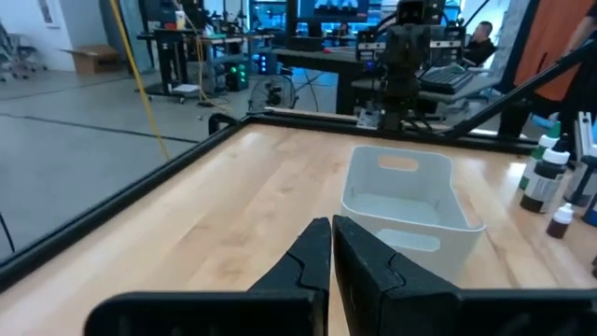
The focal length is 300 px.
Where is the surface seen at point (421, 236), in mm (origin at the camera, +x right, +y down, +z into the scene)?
(120, 66, 301)

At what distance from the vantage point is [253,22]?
4608 millimetres

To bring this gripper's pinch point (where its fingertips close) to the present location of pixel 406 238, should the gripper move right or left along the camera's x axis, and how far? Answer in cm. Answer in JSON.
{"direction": "right", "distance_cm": 9.6}

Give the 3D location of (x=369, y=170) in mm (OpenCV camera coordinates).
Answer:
(106, -1, 465)

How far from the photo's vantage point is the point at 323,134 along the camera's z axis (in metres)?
0.747

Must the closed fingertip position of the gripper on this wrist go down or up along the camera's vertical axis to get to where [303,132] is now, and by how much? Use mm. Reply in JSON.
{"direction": "up", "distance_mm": 116}

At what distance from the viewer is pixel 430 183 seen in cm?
44.9

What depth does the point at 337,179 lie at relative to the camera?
533 mm

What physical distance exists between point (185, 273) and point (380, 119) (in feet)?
1.945

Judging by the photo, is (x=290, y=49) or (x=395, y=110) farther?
(x=290, y=49)

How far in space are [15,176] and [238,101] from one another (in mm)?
2360

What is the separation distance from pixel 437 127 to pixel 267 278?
0.798 m

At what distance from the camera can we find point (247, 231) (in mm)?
391

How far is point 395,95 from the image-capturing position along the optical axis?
2.268 feet

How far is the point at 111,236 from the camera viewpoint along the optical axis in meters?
0.369

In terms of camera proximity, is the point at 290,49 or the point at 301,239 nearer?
the point at 301,239

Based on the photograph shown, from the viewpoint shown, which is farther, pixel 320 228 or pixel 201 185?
pixel 201 185

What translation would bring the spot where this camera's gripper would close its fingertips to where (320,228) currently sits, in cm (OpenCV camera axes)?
(-0.4, -0.1, -1.6)

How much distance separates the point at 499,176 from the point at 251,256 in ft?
1.637

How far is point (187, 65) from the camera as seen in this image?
411.3cm

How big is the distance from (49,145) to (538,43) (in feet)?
16.370

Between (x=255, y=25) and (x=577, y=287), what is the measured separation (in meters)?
5.006

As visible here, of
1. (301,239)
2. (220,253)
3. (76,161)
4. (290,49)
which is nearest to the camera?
(301,239)

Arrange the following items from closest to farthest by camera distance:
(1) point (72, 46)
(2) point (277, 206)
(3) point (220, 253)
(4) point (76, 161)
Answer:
(3) point (220, 253) → (2) point (277, 206) → (4) point (76, 161) → (1) point (72, 46)

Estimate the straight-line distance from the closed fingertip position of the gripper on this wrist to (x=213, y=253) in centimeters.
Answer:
27.8

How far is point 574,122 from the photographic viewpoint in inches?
24.79

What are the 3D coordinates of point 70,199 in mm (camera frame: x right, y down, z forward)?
(-1430, 176, 1854)
